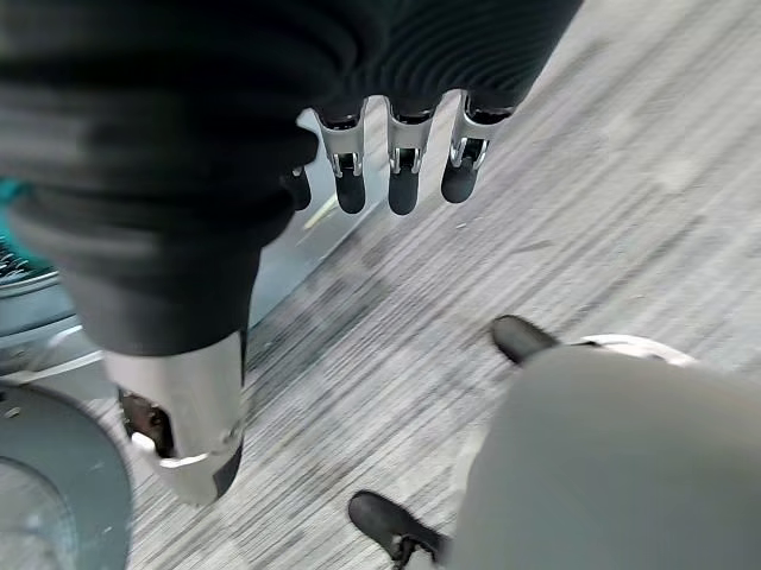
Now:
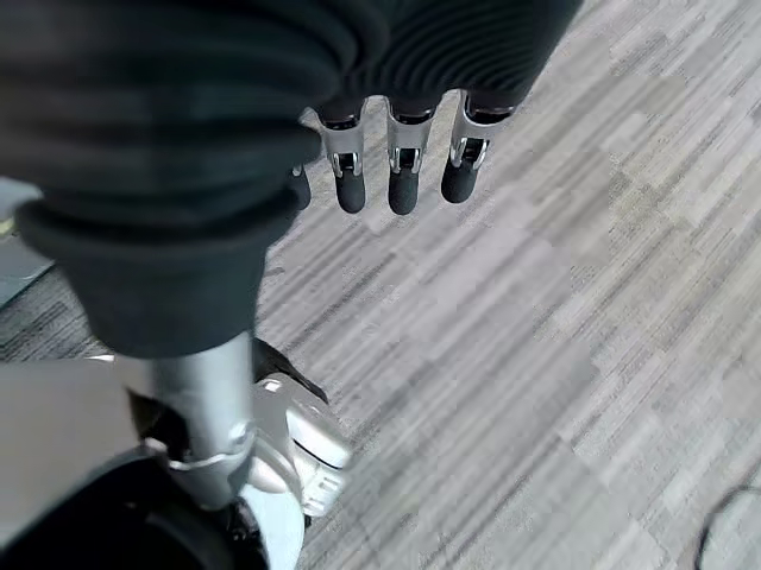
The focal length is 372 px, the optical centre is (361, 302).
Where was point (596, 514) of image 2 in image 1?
out of view
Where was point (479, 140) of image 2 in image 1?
on the gripper
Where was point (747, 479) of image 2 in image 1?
out of view
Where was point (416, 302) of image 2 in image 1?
[727, 266]
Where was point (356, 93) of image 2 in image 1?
on the gripper
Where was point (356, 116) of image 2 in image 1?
on the gripper
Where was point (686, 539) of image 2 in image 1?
out of view
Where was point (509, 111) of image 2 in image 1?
on the gripper
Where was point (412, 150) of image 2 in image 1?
on the gripper
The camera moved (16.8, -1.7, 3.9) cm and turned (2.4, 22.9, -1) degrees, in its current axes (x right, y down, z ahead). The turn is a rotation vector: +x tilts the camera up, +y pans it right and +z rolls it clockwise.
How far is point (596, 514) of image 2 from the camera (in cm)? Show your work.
Same point in image 1: out of view, so can't triangulate
Depth ≈ 57.8 cm
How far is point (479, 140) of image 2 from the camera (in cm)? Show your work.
Same point in image 1: it moves with the camera, so can't triangulate
Depth ≈ 14.0 cm
